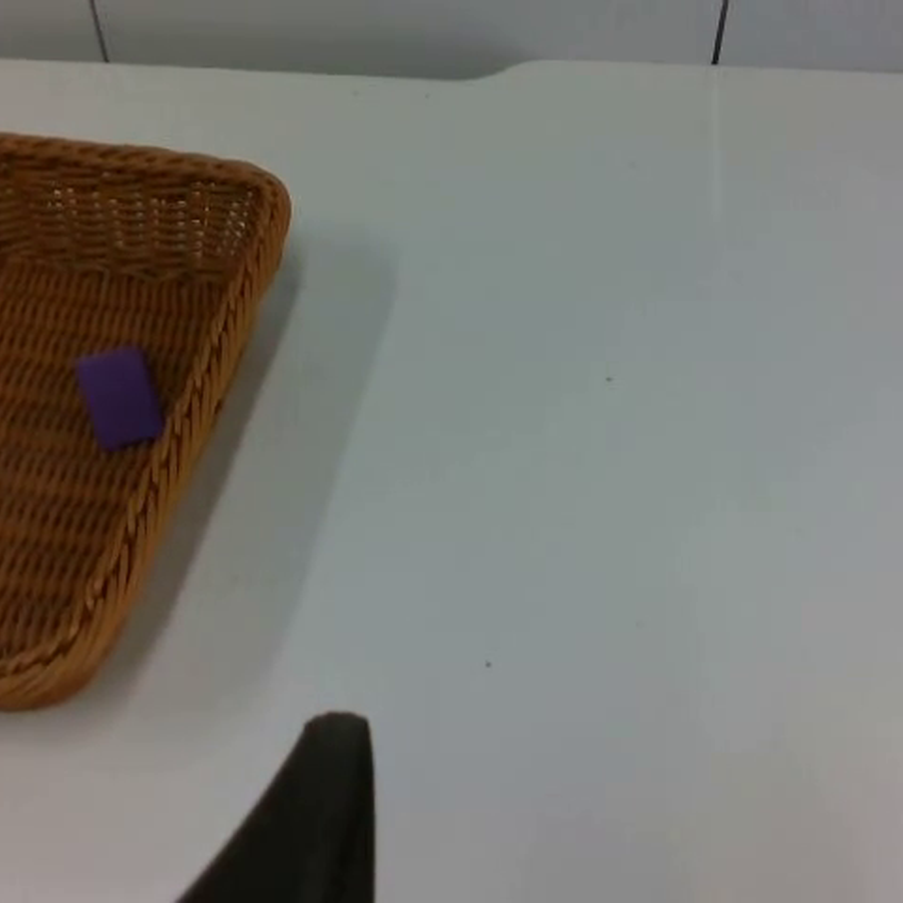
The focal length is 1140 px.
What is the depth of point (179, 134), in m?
0.69
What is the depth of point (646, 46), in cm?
71.7
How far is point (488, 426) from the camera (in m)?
0.52
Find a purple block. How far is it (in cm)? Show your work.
Pixel: (121, 399)
Edges: (105, 351), (135, 441)
Size in pixels = sqrt((135 - 105)^2 + (441 - 351)^2) = 95 px
Actual size: about 4.1 cm
Depth = focal length * actual size / size in pixels = 1140 * 4.1 / 95 = 49.2 cm
